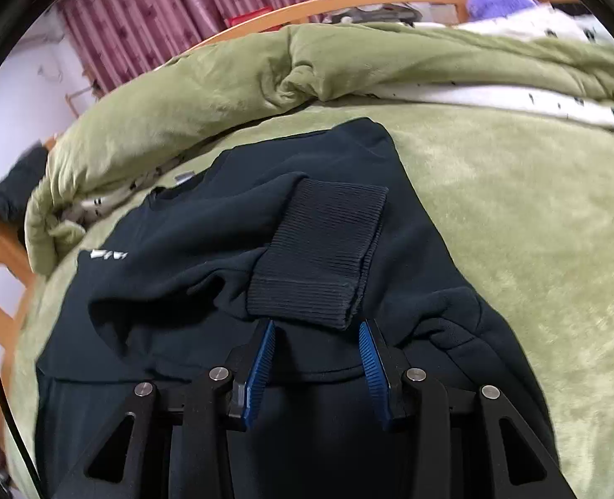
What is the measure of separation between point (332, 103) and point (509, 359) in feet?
1.445

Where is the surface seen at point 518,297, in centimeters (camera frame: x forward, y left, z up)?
(10.9, -12.2, -2.6)

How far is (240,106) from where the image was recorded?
389 millimetres

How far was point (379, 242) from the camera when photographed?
5.61 inches

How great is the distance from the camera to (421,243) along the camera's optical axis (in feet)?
0.470

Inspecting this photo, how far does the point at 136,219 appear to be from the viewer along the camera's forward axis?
0.348 meters

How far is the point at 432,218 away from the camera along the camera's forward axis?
0.556ft

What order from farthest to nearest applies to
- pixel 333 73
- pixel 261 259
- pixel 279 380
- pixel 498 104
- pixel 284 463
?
pixel 333 73 > pixel 498 104 > pixel 261 259 > pixel 279 380 > pixel 284 463

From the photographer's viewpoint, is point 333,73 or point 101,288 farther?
point 333,73

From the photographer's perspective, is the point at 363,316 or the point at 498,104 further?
the point at 498,104

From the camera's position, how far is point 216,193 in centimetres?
28.7

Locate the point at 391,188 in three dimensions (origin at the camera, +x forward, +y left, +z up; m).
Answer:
(0.176, -0.061, 0.045)

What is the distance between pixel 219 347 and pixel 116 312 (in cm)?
9.2

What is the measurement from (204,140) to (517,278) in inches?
20.28

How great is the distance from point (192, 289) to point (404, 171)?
7.08 inches

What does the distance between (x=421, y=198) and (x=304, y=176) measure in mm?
95

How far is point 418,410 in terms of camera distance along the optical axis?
58mm

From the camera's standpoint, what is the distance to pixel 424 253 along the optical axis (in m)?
0.140

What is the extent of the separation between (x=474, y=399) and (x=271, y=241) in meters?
0.127

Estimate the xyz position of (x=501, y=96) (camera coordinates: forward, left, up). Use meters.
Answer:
(0.238, -0.272, 0.224)

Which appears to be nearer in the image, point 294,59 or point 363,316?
point 363,316

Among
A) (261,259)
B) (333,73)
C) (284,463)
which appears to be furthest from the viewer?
(333,73)

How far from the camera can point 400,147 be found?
0.789 feet
